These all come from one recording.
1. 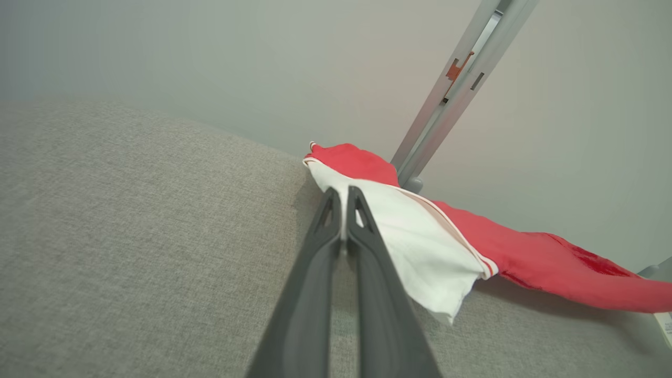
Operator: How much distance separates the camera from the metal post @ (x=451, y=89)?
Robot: About 511 mm
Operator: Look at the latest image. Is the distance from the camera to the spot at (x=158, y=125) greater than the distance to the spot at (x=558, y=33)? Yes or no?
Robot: No
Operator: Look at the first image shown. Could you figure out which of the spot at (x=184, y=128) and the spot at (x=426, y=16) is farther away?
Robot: The spot at (x=426, y=16)
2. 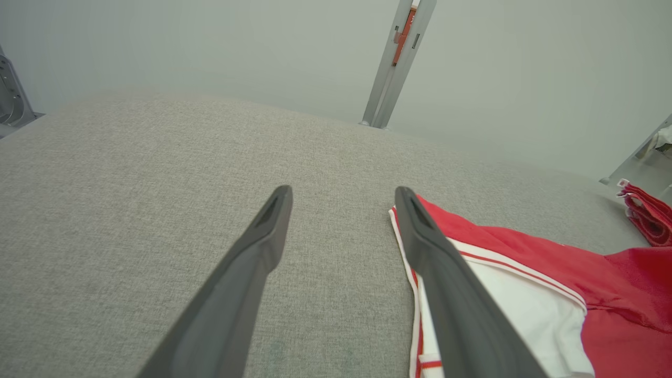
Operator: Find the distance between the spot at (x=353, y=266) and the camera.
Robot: About 216 mm
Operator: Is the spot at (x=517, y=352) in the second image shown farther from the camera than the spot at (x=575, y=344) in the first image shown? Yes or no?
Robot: No
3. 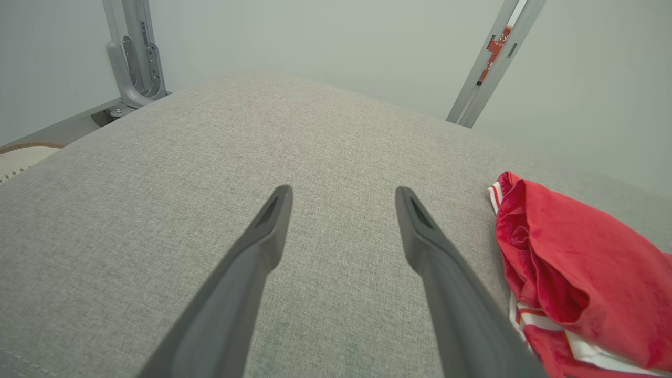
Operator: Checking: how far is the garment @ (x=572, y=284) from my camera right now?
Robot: About 156 mm
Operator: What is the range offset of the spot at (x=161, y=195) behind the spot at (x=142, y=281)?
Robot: About 47 mm
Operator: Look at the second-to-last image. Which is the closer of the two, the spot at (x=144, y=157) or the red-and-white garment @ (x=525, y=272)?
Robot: The red-and-white garment @ (x=525, y=272)
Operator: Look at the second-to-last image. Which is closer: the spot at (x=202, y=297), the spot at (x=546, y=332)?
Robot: The spot at (x=202, y=297)
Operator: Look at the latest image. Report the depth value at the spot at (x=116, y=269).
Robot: About 161 mm
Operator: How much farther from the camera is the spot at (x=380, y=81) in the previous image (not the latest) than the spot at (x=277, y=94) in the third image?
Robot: 319 mm
